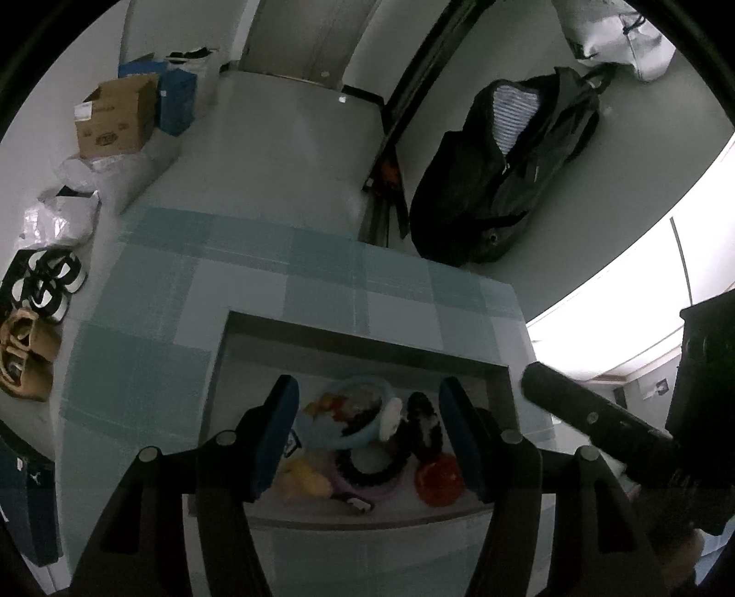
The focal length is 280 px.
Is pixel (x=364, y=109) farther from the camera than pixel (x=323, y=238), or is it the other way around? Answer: pixel (x=364, y=109)
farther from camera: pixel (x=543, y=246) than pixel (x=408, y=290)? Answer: yep
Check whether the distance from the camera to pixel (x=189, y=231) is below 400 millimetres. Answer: yep
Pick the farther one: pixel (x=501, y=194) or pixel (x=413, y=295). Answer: pixel (x=501, y=194)
